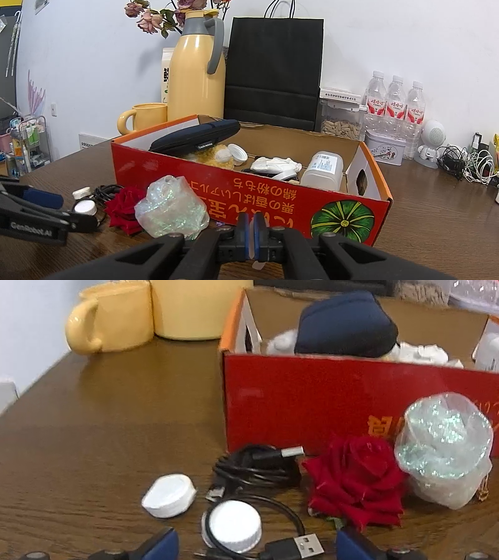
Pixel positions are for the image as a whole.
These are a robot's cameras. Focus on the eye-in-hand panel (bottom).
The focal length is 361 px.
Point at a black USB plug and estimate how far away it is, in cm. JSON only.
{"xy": [299, 550], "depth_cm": 16.4}
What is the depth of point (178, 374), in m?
0.352
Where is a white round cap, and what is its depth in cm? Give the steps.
Location: (234, 528)
Opposite edges: (217, 505), (256, 544)
Span in the image = sqrt((256 - 217)^2 + (544 - 505)^2) = 55 px
Actual span: about 2.8 cm
Depth = focal length * actual span / span in the image = 361 * 2.8 / 55 = 18.4 cm
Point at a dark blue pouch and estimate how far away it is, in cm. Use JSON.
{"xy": [347, 326], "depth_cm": 21.7}
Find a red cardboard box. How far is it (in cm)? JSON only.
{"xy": [357, 393], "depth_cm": 20.4}
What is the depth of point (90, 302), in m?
0.367
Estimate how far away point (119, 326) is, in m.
0.403
